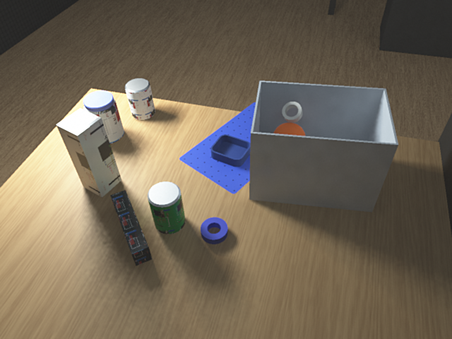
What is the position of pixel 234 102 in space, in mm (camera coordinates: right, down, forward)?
(51, -416, 2414)

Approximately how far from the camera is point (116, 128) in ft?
3.67

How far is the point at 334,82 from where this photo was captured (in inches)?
99.95

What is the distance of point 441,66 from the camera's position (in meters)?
2.63

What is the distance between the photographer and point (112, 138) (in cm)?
112.7

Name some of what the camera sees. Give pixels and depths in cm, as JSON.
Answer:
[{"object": "tray", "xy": [230, 150], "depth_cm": 110.2}]

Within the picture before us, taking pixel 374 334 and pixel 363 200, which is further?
pixel 363 200

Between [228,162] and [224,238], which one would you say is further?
[228,162]

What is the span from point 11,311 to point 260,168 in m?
0.60

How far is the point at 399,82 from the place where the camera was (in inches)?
98.90

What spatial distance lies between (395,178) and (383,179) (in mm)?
184

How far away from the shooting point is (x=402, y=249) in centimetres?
86.6

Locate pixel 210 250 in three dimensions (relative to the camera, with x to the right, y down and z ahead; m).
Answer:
(-0.036, 0.183, 0.879)

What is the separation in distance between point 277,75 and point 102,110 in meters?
1.76

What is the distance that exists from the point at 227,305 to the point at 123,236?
11.77 inches

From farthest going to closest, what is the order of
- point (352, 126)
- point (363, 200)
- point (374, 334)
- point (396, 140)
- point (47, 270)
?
point (352, 126), point (363, 200), point (47, 270), point (396, 140), point (374, 334)

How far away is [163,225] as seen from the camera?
0.88 m

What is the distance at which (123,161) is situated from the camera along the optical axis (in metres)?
1.09
